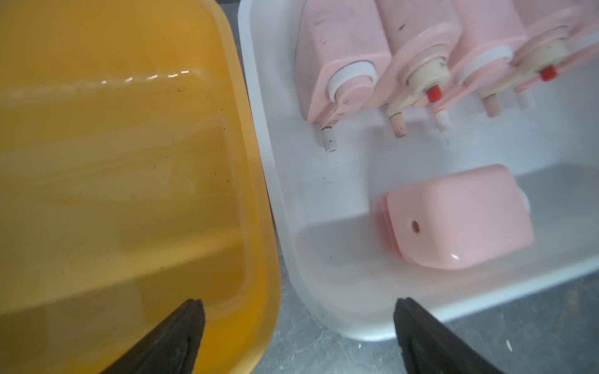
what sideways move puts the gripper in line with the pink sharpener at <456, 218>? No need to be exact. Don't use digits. Right by nine centimetres
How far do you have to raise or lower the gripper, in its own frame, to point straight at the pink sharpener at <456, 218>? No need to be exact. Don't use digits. Up by two centimetres
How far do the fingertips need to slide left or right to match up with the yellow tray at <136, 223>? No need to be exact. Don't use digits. Left by fourteen centimetres
